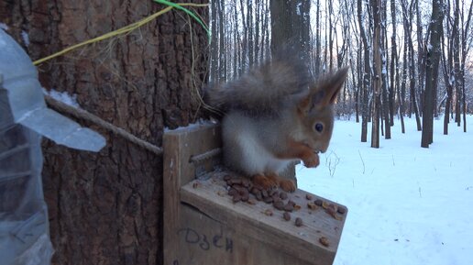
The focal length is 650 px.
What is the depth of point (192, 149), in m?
0.709
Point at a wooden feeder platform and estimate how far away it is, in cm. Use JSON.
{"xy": [231, 220], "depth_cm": 67.9}
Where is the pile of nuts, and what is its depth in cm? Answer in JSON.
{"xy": [277, 201], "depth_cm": 72.9}
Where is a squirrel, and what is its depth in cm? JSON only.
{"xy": [276, 119], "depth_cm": 83.9}
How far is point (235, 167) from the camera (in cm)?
78.8
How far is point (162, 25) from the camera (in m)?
0.692
